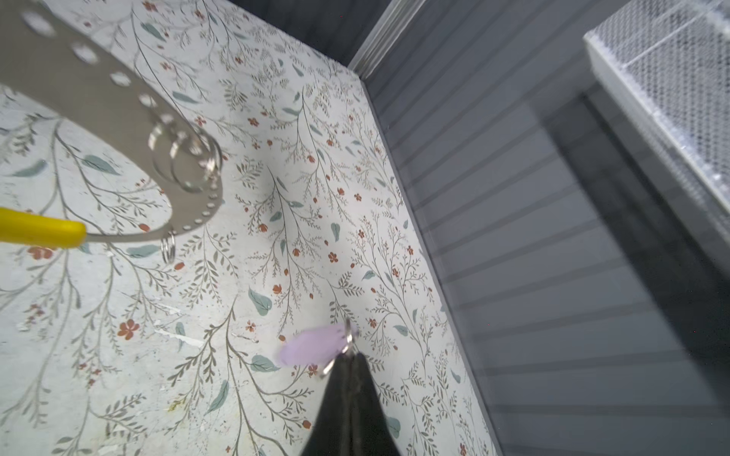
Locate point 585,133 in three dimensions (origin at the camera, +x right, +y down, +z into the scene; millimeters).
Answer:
(356, -126, 388)

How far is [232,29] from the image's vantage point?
47.3 cm

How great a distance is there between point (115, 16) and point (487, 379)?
31.04 inches

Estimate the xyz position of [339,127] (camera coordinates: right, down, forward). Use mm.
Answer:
(-26, -190, 551)

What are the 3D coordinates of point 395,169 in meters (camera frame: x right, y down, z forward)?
(0.108, -0.121, 0.632)

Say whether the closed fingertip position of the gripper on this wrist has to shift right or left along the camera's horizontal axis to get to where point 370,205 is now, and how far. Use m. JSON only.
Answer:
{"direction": "right", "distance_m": 0.037}

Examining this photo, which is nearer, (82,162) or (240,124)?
(82,162)

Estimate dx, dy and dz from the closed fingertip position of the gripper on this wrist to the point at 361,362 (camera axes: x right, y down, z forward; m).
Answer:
(0.004, -0.006, -0.008)

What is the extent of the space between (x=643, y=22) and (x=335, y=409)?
0.452 meters

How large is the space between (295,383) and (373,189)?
0.353m

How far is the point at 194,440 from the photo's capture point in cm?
21.3

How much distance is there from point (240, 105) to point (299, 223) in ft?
0.663

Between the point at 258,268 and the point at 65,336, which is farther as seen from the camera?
the point at 258,268

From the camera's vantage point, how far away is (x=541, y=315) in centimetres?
42.0

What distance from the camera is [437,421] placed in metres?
0.373

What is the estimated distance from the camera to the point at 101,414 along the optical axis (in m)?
0.189

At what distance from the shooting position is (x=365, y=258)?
427 mm

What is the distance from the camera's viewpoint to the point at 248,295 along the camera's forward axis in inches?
11.34

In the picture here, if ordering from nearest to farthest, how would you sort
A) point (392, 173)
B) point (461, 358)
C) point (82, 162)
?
point (82, 162) → point (461, 358) → point (392, 173)

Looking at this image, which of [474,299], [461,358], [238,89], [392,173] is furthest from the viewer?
[392,173]

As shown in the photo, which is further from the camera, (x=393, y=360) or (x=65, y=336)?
(x=393, y=360)

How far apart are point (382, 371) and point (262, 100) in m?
0.443

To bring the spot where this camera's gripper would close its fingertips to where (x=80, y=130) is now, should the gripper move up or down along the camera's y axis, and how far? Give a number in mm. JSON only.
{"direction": "up", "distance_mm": 137}

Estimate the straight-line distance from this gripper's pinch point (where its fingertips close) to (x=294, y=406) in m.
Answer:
0.226

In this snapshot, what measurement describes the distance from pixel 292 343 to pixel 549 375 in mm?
414

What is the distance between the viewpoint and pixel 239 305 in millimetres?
278

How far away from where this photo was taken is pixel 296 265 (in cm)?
34.2
